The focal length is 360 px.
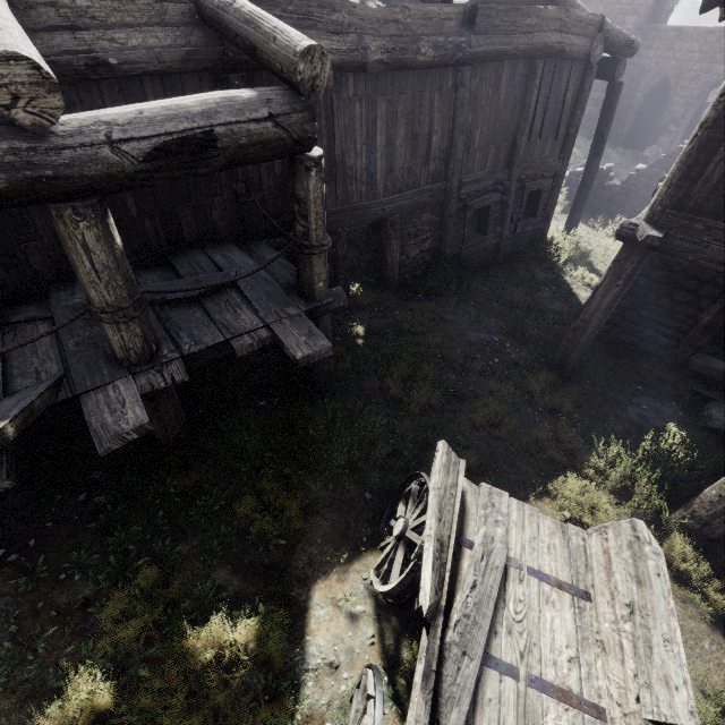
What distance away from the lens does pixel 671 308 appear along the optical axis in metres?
7.60

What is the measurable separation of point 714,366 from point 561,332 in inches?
115

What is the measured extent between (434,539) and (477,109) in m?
8.65

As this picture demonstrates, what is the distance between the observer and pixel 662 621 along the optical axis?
274 centimetres

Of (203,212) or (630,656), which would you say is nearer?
(630,656)

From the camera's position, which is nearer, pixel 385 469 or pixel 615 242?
pixel 385 469

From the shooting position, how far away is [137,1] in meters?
4.09

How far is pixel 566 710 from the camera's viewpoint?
2.70 meters

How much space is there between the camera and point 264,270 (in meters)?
5.55

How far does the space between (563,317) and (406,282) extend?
4.17 metres

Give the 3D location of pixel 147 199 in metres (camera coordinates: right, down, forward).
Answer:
(-3.02, -2.28, 5.09)

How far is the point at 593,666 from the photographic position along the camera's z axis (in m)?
2.91

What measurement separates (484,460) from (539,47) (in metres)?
8.87

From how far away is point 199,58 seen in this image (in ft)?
15.0

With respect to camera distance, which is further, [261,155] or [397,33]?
[397,33]

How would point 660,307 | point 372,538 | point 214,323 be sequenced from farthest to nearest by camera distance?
point 660,307 → point 214,323 → point 372,538

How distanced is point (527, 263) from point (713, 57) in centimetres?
2278

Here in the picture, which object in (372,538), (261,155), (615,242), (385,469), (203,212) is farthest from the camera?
(615,242)

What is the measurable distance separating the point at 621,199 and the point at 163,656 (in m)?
20.7

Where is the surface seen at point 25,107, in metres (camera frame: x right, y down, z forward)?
(-2.38, -1.81, 2.56)

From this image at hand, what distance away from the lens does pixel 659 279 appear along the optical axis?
24.7 feet

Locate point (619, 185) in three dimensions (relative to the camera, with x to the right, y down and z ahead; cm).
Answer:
(1114, -770, 1574)

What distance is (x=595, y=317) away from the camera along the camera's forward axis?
6527 mm
